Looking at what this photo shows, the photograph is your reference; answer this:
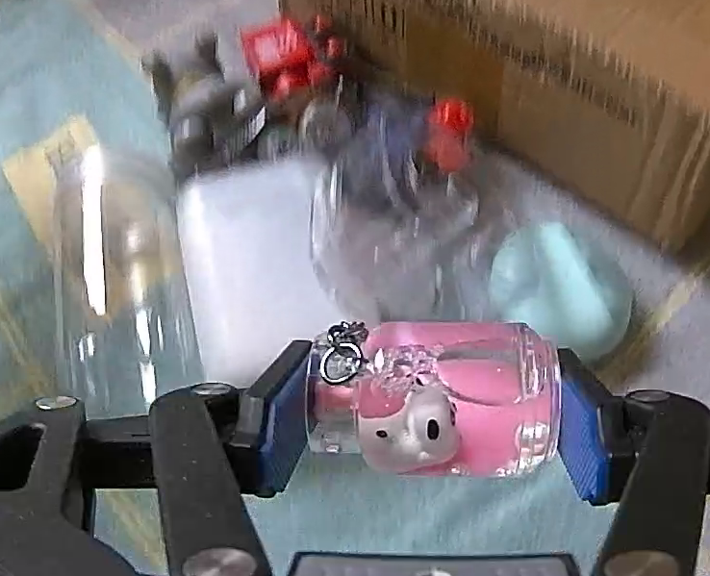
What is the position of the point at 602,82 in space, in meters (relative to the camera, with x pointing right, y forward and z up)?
(0.092, 0.248, 0.076)

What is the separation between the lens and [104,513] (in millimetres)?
241

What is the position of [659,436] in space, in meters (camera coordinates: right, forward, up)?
(0.037, 0.083, -0.019)

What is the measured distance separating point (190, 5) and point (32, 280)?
20.1cm

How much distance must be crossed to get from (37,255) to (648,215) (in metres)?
0.27

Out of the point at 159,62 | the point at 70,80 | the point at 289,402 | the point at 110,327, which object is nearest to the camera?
the point at 289,402

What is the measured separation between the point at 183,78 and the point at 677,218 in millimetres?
224

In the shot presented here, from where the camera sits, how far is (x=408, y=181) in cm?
28.3

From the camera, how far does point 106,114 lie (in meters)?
0.35

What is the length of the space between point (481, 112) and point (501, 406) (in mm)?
216

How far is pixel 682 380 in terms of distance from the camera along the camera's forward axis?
25.5 centimetres

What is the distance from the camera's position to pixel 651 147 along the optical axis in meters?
0.25

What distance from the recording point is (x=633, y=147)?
25.8cm

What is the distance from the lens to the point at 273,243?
0.25 meters

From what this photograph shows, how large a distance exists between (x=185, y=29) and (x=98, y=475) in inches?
13.65

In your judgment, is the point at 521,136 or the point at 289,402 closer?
the point at 289,402

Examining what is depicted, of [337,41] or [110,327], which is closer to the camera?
[110,327]

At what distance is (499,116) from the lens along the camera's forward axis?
30.4 centimetres

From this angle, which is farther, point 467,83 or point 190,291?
point 467,83

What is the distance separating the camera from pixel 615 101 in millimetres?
249

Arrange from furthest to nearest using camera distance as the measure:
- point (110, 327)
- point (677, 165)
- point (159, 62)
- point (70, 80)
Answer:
point (70, 80) > point (159, 62) > point (110, 327) > point (677, 165)

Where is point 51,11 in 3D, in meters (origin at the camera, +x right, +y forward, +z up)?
(-0.199, 0.406, 0.169)

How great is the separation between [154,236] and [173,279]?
0.065 feet
